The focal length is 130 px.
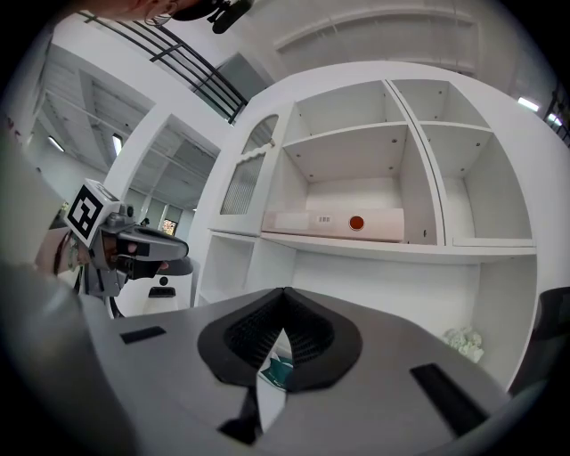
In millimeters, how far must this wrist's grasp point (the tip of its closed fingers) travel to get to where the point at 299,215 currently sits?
208

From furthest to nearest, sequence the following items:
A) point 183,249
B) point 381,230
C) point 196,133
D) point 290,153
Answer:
point 196,133 > point 290,153 > point 381,230 > point 183,249

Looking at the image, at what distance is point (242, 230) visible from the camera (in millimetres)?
379

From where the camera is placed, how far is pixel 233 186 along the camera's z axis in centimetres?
49.1

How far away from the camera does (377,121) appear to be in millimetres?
449

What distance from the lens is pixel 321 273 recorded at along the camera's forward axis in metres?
0.46

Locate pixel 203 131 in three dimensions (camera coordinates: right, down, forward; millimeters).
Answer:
(-978, -1122, 1253)

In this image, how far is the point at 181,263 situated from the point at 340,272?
86.9cm

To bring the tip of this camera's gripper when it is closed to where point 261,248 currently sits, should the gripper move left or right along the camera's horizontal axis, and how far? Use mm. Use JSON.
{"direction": "left", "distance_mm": 60}

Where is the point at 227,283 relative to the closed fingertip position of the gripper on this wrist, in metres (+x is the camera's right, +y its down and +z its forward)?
(-0.258, 0.207, 0.449)

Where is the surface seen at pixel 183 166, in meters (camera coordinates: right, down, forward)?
(-1.850, -1.061, 1.959)

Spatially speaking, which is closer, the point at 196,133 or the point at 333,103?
the point at 333,103

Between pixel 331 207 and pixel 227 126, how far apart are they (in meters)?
1.90

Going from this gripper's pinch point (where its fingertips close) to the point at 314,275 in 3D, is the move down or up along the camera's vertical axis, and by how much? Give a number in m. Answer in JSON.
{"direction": "down", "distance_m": 0.126}

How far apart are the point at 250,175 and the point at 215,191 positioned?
889mm

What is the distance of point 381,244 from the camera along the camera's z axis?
202 millimetres

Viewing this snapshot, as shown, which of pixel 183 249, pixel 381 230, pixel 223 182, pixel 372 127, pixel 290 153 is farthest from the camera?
pixel 223 182

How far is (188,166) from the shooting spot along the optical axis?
6.364 ft

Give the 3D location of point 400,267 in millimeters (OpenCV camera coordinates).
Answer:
(352, 128, 334)

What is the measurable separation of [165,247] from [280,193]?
0.33 meters

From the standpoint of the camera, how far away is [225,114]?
1.58 m

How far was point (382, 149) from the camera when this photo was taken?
313 mm

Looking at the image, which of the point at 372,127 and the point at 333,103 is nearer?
the point at 372,127

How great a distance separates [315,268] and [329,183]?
35.1 centimetres

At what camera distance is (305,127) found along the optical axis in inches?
21.74

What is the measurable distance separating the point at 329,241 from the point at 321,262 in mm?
245

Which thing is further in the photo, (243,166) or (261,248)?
(243,166)
